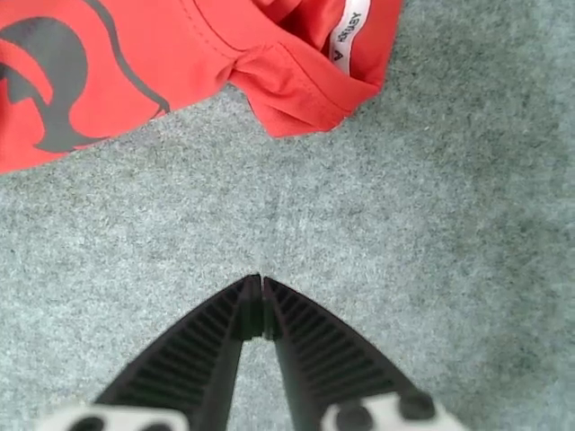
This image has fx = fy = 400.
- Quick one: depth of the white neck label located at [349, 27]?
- 6.5 in
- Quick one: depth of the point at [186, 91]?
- 6.4 in
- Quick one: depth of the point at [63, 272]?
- 9.2 in
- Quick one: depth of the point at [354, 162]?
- 8.3 in
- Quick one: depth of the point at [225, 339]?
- 4.0 in
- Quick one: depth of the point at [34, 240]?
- 9.0 in
